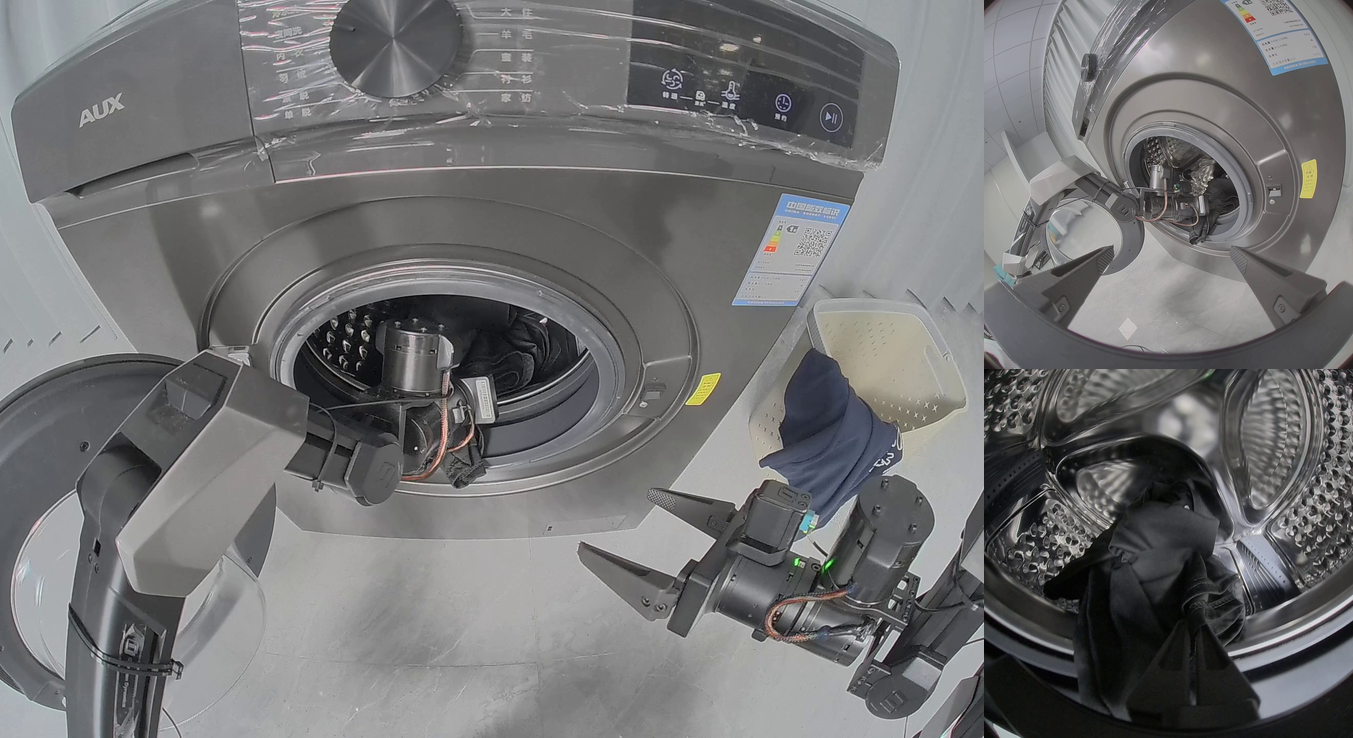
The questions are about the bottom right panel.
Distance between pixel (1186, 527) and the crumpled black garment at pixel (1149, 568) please 2.4 inches
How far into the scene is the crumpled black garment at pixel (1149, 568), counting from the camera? 5.3 inches
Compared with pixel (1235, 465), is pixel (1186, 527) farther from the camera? no
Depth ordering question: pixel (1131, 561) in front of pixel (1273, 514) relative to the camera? yes
